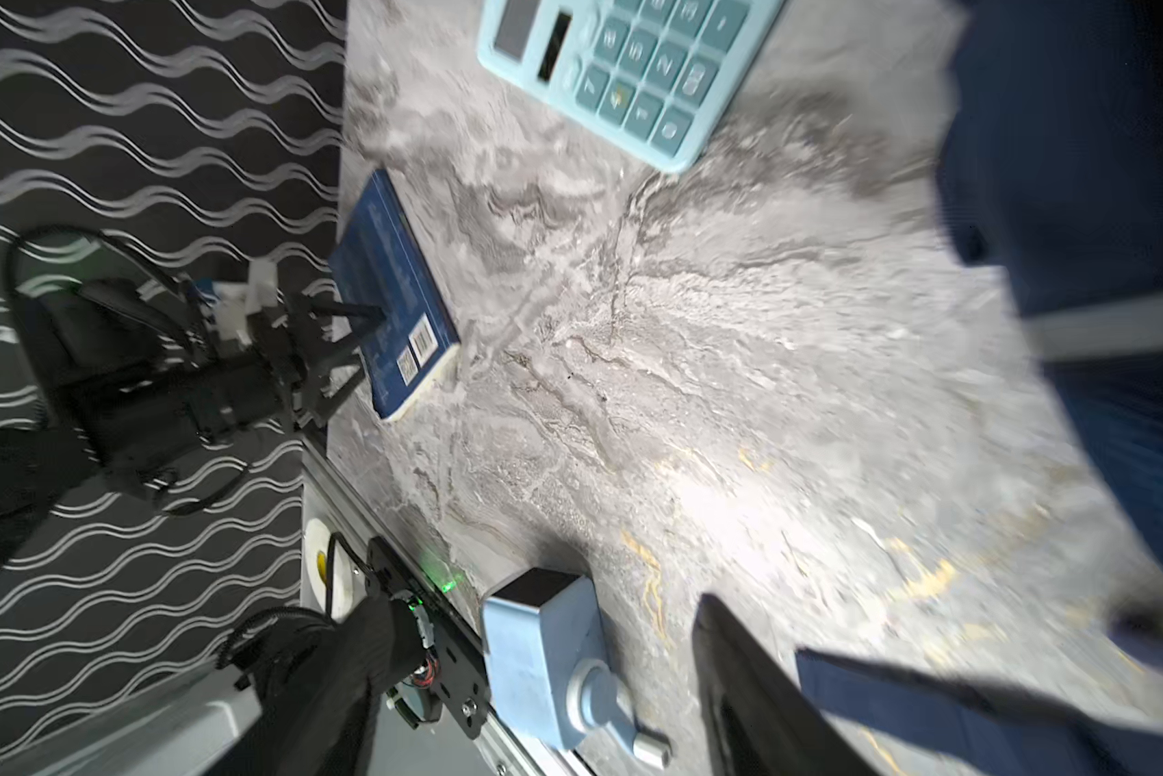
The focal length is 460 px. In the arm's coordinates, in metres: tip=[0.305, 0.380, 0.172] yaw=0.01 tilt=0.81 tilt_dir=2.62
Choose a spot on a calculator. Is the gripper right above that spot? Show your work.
Calculator: at (632, 44)
Going straight down, the gripper lands at: (781, 458)
Gap right in the image: about -0.069 m
Gap up in the image: about 0.187 m
Image right, in the arm's axes = (cos(yaw), sin(yaw)) = (cos(0.01), sin(0.01)) = (1.000, 0.010)
Image up, in the arm's axes = (-sin(yaw), cos(yaw)) = (-0.010, 1.000)
Move = gap right * image right + gap up * image up = -0.069 * (1.000, 0.010) + 0.187 * (-0.010, 1.000) = (-0.071, 0.186) m
Goal = tip + move = (0.305, 0.380) + (-0.071, 0.186) = (0.234, 0.566) m
Distance to move = sqrt((-0.071)^2 + 0.186^2) = 0.199 m
Lined up (within 0.02 m)? 0.199 >= 0.02, so no
